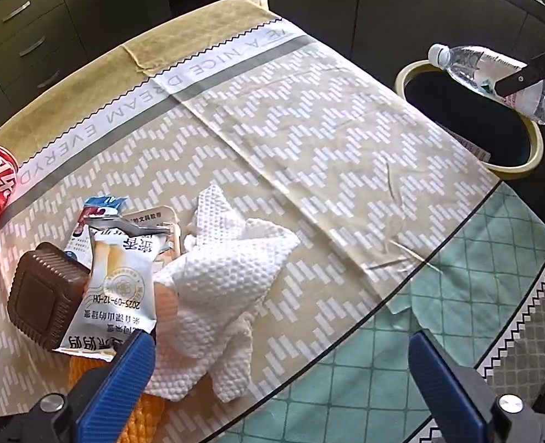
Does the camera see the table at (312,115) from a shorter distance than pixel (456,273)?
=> no
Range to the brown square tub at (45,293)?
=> approx. 18.2 centimetres
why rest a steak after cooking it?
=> Resting lets the juices settle back into the meat so fewer run out when it's cut.
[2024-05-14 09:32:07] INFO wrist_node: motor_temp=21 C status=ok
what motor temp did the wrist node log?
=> 21 C
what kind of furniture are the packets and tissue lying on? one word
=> Table
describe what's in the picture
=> A wrist camera view shows a crumpled white tissue, small packets and a brown container on a patterned cloth, with another gripper holding a plastic bottle over a bin.
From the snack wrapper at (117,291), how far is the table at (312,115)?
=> approx. 23.3 centimetres
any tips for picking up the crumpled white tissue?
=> Pinch a raised fold gently
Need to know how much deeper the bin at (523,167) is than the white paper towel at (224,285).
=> approx. 15.7 centimetres
